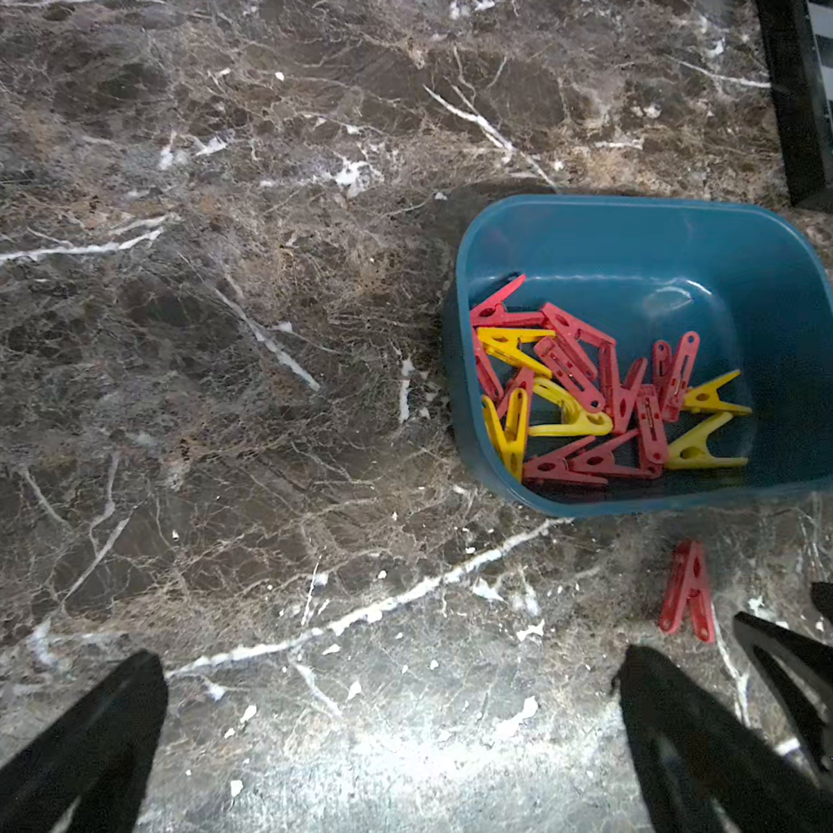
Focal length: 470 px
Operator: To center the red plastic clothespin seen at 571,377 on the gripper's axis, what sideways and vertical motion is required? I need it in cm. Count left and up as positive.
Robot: (-11.9, -3.2)
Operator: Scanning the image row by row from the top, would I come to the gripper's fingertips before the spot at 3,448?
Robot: no
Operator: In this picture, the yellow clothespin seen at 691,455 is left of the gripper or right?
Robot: right
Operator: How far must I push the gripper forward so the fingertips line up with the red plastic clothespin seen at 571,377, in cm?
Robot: 21.1
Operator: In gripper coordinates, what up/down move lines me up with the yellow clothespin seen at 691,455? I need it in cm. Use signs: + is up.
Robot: -7.9
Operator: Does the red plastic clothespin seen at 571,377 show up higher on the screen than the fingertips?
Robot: yes
